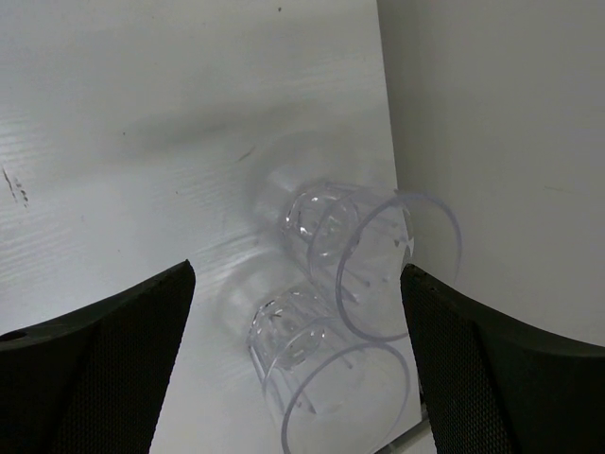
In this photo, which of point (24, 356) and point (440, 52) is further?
point (440, 52)

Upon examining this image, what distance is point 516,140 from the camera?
21.7 cm

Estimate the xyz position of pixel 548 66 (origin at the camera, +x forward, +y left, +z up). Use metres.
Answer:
(0.188, -0.122, 0.081)

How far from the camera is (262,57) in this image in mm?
220

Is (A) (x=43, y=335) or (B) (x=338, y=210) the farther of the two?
(B) (x=338, y=210)

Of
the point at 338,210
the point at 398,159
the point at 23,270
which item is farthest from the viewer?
the point at 398,159

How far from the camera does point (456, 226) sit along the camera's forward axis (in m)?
0.281

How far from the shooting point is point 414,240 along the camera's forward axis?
31.7 centimetres

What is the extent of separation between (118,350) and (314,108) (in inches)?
7.56

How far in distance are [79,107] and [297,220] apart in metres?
0.142

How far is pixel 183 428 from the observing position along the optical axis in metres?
0.262

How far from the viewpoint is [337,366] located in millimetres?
313

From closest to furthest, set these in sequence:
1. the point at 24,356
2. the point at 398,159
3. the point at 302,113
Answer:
the point at 24,356 < the point at 302,113 < the point at 398,159

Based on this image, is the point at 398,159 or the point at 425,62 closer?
the point at 425,62

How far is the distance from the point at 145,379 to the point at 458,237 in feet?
0.785

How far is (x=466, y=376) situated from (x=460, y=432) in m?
0.015

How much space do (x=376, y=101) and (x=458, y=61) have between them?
0.188 ft

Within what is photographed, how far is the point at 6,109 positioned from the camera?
0.174 meters

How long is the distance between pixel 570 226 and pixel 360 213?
5.19 inches

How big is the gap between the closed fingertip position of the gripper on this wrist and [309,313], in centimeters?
14.3

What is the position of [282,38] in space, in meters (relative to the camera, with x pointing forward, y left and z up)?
(0.223, 0.017, 0.112)

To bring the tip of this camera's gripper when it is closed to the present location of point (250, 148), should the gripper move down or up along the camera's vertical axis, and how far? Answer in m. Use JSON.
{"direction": "up", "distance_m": 0.066}

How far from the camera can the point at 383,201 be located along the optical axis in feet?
0.933

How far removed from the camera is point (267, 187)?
24.2cm

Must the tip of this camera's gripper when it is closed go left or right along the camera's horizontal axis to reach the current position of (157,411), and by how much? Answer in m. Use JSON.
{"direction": "left", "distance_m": 0.042}

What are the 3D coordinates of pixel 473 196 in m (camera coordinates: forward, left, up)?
(0.258, -0.113, 0.020)

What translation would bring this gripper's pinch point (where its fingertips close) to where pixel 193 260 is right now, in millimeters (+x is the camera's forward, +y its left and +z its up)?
(84, 68, -4)
